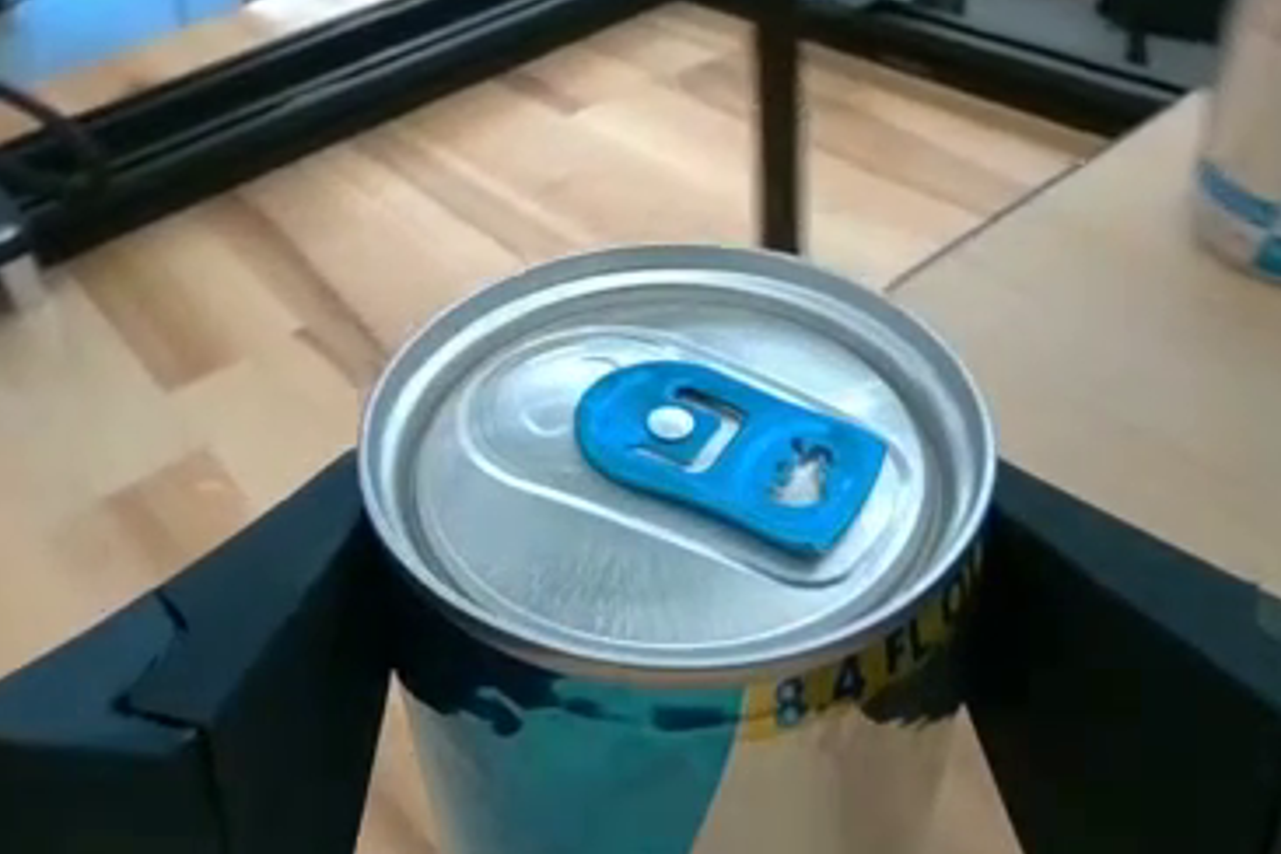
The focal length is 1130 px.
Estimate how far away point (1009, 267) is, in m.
0.26
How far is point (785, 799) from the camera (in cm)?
8.4
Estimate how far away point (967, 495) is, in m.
0.09
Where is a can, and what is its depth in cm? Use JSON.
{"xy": [677, 453], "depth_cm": 9.4}
